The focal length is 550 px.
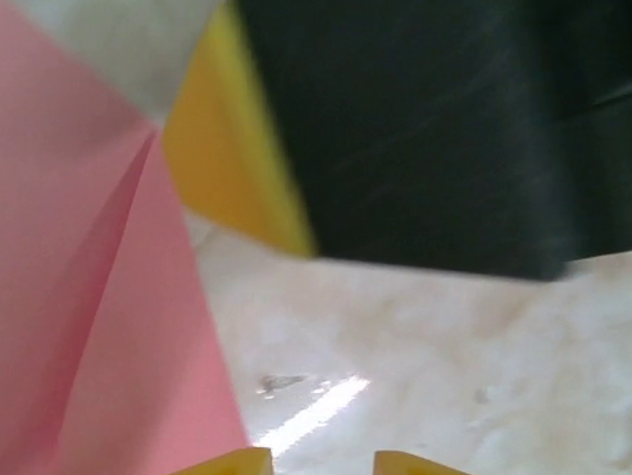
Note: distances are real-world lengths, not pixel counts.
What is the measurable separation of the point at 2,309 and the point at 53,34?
0.07 meters

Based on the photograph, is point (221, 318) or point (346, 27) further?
point (221, 318)

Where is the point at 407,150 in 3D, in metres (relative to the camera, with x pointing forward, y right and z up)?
(0.066, 0.011, 0.010)

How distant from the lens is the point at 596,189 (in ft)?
0.23

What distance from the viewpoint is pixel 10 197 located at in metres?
0.13

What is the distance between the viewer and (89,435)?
132 millimetres

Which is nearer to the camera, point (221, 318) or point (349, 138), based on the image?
point (349, 138)

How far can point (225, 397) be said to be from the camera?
148mm

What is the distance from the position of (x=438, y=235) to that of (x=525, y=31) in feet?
0.08

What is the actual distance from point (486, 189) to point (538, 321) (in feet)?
0.52

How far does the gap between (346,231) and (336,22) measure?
26mm

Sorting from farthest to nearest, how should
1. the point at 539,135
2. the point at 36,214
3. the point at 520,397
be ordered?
1. the point at 520,397
2. the point at 36,214
3. the point at 539,135

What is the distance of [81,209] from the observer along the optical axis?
133 mm

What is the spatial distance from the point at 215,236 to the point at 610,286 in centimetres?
16.9

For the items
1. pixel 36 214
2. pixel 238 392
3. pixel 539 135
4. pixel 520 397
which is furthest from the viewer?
pixel 520 397

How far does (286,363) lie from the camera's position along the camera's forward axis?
6.15 inches

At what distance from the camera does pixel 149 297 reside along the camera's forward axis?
13.9 cm

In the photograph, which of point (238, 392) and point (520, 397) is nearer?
point (238, 392)

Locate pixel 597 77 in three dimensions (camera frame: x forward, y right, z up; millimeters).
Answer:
(64, 33, 18)

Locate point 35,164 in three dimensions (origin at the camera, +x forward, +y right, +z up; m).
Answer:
(0.128, -0.065, 0.017)

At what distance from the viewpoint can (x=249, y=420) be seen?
15.1 cm

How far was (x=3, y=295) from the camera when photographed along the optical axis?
4.90 inches

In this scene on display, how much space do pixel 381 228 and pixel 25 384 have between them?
100mm
